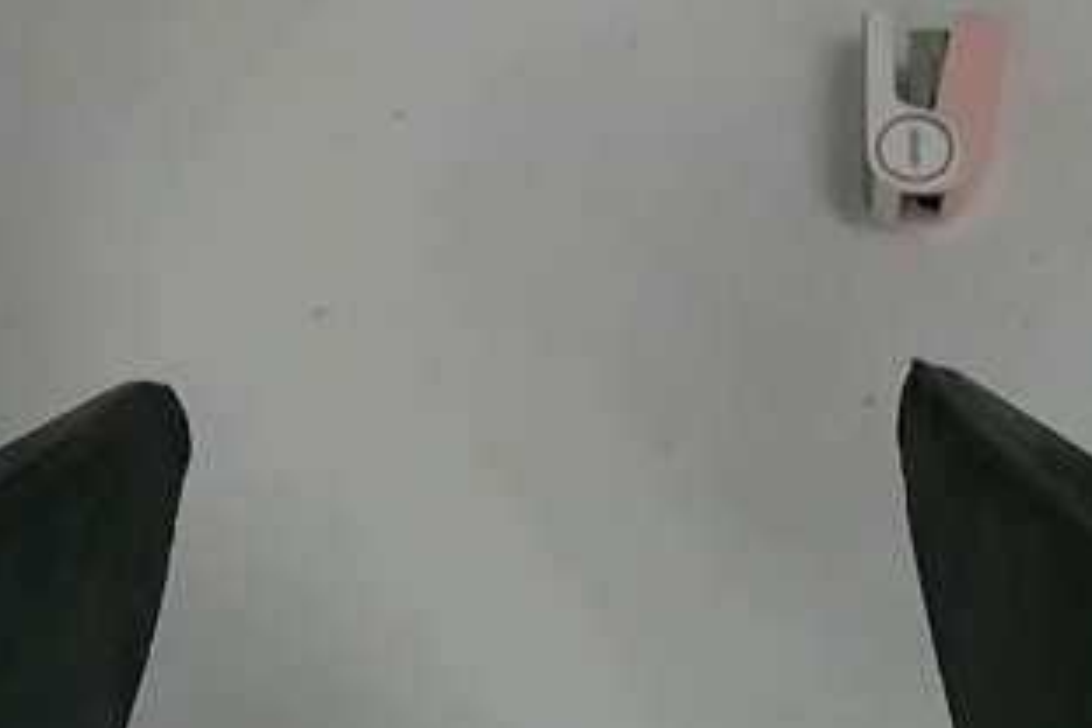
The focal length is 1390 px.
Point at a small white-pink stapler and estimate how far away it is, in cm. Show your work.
Position in the image: (936, 78)
Edges: (938, 29), (938, 222)
Apparent span = 222 − 29 = 193 px
Real span ≈ 5.6 cm
Distance from the camera = focal length × real span / apparent span = 1390 × 5.6 / 193 = 40.3 cm
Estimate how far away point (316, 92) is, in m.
0.451
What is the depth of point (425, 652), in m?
0.368
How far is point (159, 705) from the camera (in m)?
0.373
